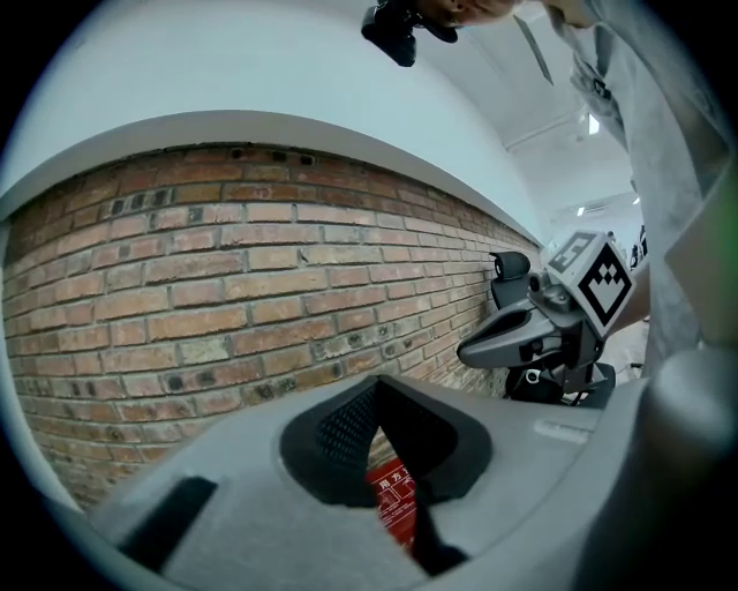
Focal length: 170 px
Q: Which sits in front relative to the camera, the spot at 225,368 or the spot at 332,210? Use a full sentence.
A: Of the spot at 225,368 and the spot at 332,210, the shallower in depth is the spot at 225,368.
Q: What distance separates the spot at 325,165 from the camera? Roughly is fine. Use a full sentence.
A: The distance between the lens and the spot at 325,165 is 44 cm.
Q: Report the depth value at the spot at 231,298. Roughly is fine. Use a full sentence.
A: Looking through the camera, the spot at 231,298 is about 31 cm away.
